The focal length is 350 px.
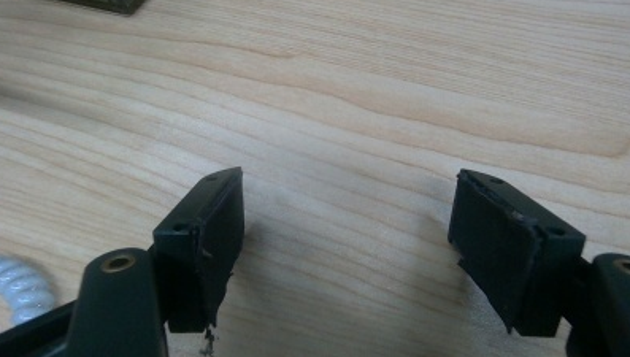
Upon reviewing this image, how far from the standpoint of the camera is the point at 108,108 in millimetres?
132

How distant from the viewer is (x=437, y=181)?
0.385 ft

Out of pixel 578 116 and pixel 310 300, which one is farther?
pixel 578 116

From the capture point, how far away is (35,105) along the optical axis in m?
0.132

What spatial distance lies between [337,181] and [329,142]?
1.6 centimetres

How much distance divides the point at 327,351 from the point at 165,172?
0.078 m

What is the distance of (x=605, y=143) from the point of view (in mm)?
126

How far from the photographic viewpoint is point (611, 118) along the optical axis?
13.2 centimetres

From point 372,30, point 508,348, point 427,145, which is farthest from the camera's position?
point 372,30

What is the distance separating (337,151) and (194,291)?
0.072 meters

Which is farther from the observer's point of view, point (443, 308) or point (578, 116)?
point (578, 116)

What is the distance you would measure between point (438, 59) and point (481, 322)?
0.104 m

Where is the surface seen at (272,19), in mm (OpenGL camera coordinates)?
(-20, 73, -158)

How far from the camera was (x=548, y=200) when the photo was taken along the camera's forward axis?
115 millimetres

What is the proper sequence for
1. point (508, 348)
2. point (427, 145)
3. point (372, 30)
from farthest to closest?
point (372, 30) > point (427, 145) > point (508, 348)

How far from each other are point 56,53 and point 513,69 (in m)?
0.195

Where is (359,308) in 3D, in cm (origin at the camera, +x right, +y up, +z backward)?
(1.3, -3.7, -9.7)

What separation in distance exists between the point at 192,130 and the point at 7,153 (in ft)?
0.215

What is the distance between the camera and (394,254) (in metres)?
0.105

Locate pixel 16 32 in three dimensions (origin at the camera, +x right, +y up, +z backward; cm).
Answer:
(-13.4, 6.6, -15.3)

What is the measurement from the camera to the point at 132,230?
0.353ft

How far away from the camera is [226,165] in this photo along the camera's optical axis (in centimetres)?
12.0

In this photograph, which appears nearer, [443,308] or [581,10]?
[443,308]
